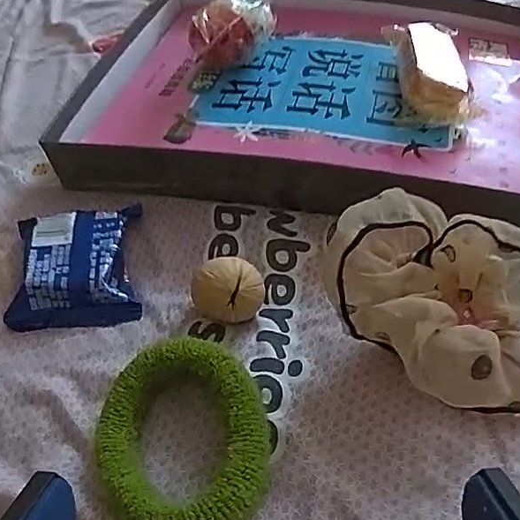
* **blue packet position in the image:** (75, 269)
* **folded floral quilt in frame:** 0
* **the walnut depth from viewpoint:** 23.3cm
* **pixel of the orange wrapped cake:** (434, 69)
